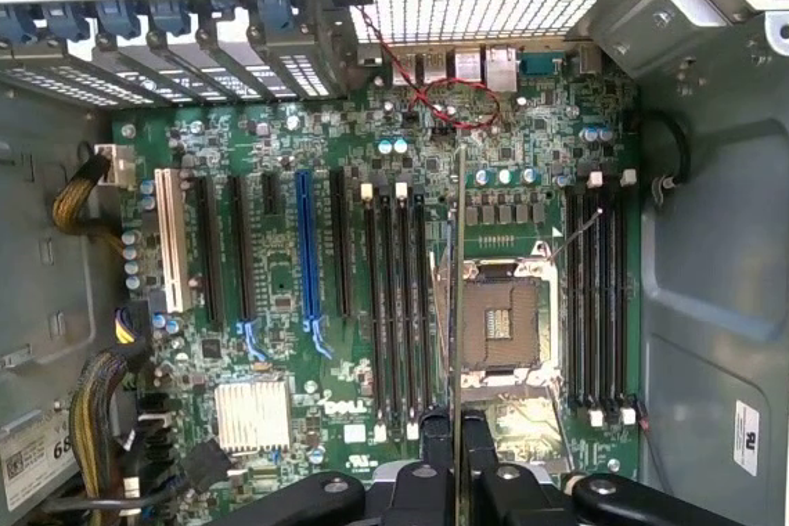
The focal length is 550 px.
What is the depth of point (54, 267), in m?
0.282
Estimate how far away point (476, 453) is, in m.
0.125
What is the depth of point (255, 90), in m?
0.303
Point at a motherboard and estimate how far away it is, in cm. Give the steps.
Position in the image: (289, 227)
Opposite edges: (148, 316), (638, 258)
Apparent size = sqrt((638 - 148)^2 + (316 - 258)^2) = 493 px
True size ≈ 31.0 cm
Distance = focal length * true size / apparent size = 550 * 31.0 / 493 = 34.6 cm
